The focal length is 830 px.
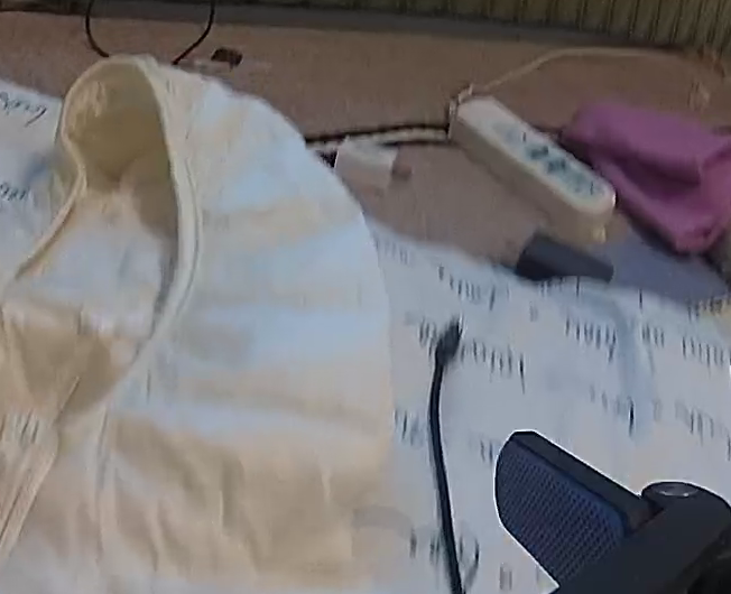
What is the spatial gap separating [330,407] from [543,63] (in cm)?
98.1

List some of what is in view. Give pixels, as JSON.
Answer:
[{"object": "black cable", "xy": [437, 439]}]

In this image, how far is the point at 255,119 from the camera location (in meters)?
0.39

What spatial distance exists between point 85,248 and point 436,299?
186 millimetres

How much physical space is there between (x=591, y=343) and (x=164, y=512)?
0.28m

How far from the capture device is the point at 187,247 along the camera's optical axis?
1.080 ft

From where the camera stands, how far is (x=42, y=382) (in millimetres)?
268

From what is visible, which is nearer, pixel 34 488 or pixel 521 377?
pixel 34 488

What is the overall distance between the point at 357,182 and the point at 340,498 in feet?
1.32

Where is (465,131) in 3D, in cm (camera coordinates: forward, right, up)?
(74.5, 9.3, 14.8)

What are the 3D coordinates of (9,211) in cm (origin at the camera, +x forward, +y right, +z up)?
(39.6, -18.0, 4.3)

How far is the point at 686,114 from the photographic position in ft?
3.73

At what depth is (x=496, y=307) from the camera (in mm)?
457

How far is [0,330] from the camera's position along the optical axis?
0.27 meters

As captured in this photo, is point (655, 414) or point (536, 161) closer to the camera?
point (655, 414)

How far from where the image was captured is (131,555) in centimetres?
23.7

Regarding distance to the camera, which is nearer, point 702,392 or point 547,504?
point 547,504

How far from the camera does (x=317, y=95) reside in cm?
80.2
